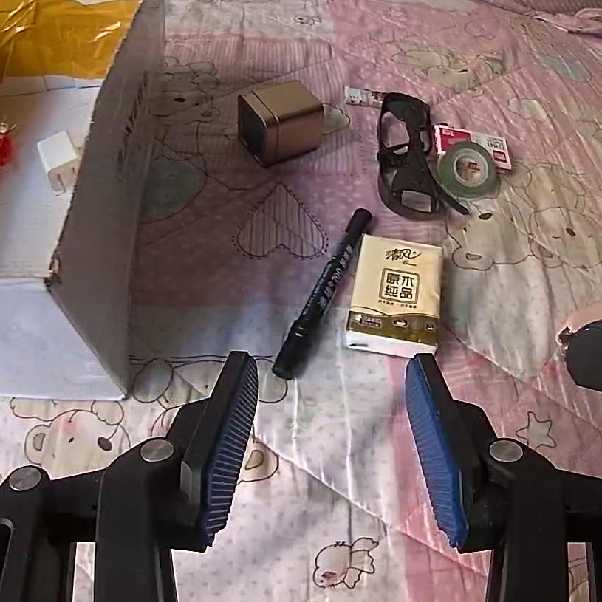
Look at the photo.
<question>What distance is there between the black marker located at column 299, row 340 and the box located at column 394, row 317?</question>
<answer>5.6cm</answer>
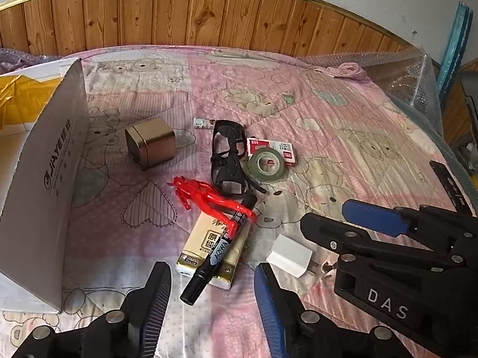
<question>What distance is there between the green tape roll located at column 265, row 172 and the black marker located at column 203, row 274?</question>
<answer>18.1cm</answer>
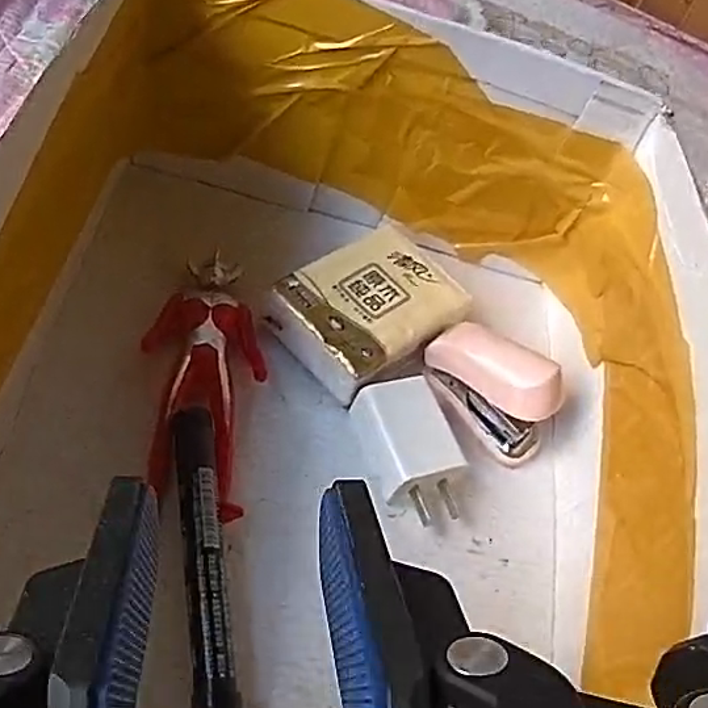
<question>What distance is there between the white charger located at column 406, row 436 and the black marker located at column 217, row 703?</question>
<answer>11.9cm</answer>
